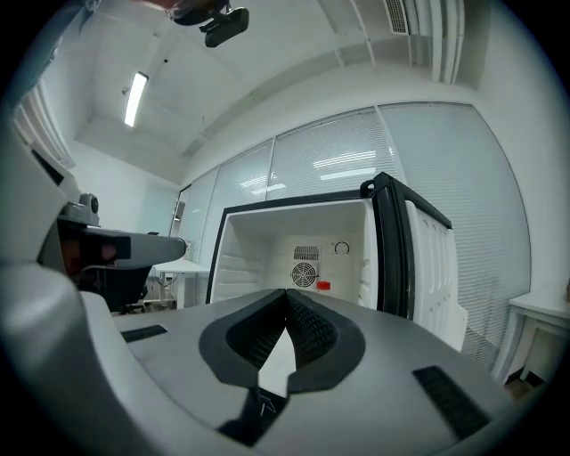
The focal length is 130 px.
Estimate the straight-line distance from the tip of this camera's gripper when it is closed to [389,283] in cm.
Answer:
15.7

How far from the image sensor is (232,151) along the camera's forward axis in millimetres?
1740

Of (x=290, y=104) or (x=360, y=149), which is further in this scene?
(x=290, y=104)

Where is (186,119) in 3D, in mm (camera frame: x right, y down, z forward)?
(-1955, -2009, 1851)

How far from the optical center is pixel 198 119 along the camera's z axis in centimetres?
191.3

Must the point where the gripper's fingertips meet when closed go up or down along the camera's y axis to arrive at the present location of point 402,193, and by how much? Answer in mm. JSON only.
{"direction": "up", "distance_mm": 100}

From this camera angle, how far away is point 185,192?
2.579 m

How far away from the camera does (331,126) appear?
1.026 metres

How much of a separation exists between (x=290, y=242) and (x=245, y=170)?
130.1 cm

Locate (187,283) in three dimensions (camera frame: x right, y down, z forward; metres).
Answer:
(-1.398, 0.854, 1.535)

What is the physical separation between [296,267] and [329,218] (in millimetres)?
223

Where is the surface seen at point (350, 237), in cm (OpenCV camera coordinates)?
(20.1, 4.6, 40.1)

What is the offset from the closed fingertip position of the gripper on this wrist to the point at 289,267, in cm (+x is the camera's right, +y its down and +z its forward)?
(1.4, 10.6, 35.4)

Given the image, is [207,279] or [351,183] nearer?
[351,183]

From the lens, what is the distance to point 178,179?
107.67 inches

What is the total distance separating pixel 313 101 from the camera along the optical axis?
3.918ft

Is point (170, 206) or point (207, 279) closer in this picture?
point (207, 279)

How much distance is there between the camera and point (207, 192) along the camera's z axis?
72.52 inches

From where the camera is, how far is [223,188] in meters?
1.630

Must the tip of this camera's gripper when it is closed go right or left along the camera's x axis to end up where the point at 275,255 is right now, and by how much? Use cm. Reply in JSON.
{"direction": "left", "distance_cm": 3.6}

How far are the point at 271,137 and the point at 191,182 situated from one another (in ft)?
6.785

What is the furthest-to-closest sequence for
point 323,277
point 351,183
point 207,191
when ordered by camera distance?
1. point 207,191
2. point 351,183
3. point 323,277

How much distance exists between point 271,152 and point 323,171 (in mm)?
662

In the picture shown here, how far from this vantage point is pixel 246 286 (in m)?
0.419

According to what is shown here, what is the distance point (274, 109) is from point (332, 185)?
1.520 metres

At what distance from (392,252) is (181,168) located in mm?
4129

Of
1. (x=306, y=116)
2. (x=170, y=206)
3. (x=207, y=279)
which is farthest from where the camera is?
(x=170, y=206)
